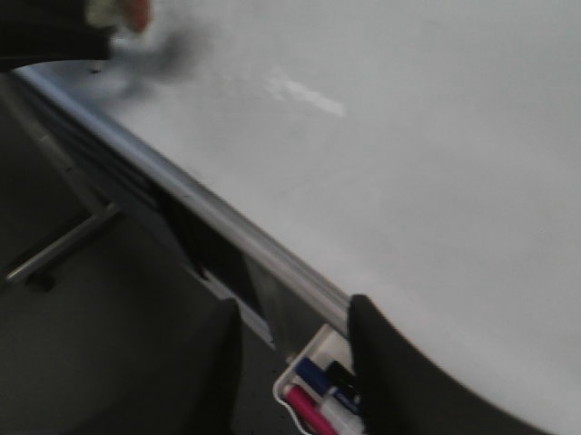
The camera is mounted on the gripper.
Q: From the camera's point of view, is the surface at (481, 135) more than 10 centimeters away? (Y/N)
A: Y
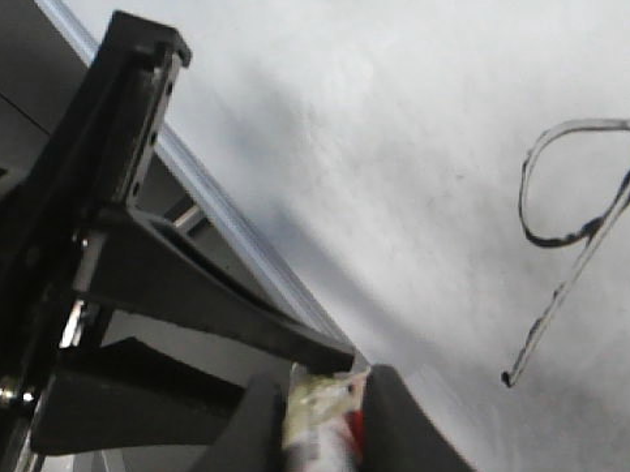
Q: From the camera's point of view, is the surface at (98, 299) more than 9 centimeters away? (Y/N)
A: Y
